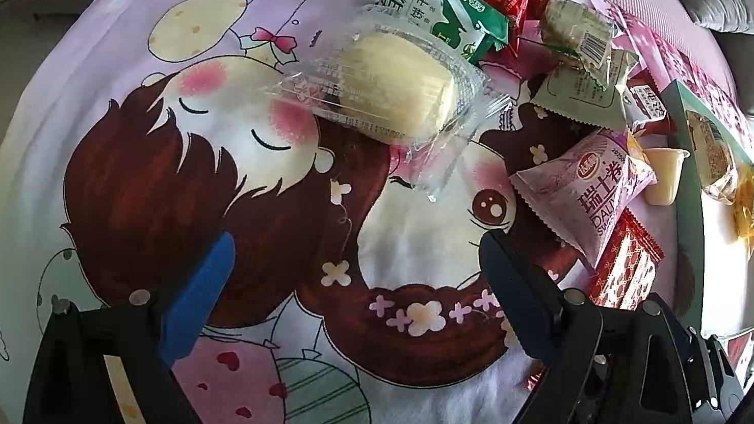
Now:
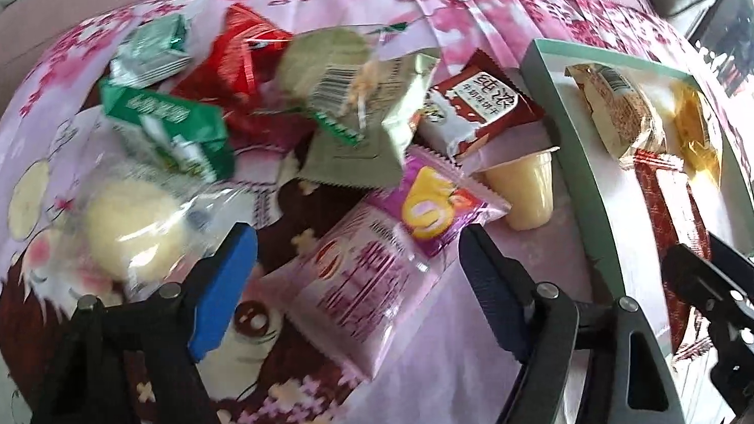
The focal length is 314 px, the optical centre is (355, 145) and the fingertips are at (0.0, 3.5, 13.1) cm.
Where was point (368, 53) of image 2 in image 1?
[610, 36]
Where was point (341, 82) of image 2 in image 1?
[598, 45]
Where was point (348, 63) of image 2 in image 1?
[598, 35]
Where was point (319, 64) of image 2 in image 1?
[579, 26]
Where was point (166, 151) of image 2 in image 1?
[459, 30]
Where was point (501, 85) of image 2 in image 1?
[657, 100]
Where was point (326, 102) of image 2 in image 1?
[590, 54]
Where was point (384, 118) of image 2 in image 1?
[616, 83]
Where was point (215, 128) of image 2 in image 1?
[503, 32]
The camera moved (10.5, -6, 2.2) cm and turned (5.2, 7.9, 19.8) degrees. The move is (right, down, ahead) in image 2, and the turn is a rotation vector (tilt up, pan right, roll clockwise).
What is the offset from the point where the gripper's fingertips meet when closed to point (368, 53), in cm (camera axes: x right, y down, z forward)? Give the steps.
Match in image 1: (610, 36)
Lens distortion: too large to triangulate
Depth ≈ 14.7 cm
Right of the camera = (x − centre x) × depth / focal length = (368 − 355) × 14.7 / 314 = 0.6 cm
Down from the camera = (y − centre y) × depth / focal length = (53 − 145) × 14.7 / 314 = -4.3 cm
From the fingertips = (right, down, depth) − fingertips = (0.6, -4.3, 14.7) − (0.0, 3.5, 13.1) = (0.6, -7.8, 1.6) cm
Would the fingertips close on that exact spot? no
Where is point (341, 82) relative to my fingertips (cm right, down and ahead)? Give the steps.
Match in image 1: (598, 45)
Lens distortion: too large to triangulate
Depth ≈ 14.0 cm
Right of the camera = (x − centre x) × depth / focal length = (341 − 355) × 14.0 / 314 = -0.6 cm
Down from the camera = (y − centre y) × depth / focal length = (82 − 145) × 14.0 / 314 = -2.8 cm
From the fingertips = (right, down, depth) − fingertips = (-0.6, -2.8, 14.0) − (0.0, 3.5, 13.1) = (-0.6, -6.3, 0.9) cm
Would the fingertips close on that exact spot? no
